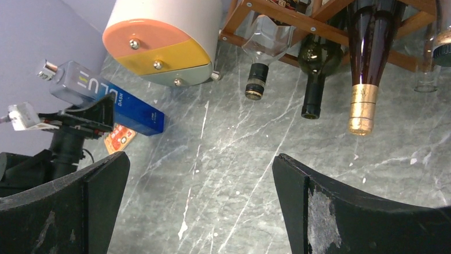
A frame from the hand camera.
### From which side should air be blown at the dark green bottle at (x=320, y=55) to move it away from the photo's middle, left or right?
Left.

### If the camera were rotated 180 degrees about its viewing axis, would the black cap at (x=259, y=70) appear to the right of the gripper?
No.

